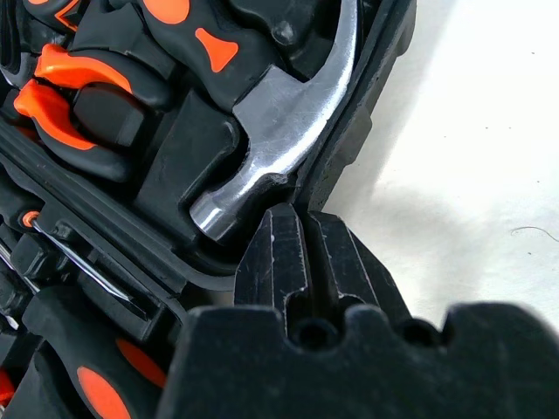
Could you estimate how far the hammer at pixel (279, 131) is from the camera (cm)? 11.5 cm
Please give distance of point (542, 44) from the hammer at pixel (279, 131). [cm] 9.9 cm
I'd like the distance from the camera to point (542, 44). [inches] 4.8 in
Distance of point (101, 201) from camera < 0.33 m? yes
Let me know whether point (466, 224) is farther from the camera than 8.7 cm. yes
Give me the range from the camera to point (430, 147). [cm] 13.2 cm
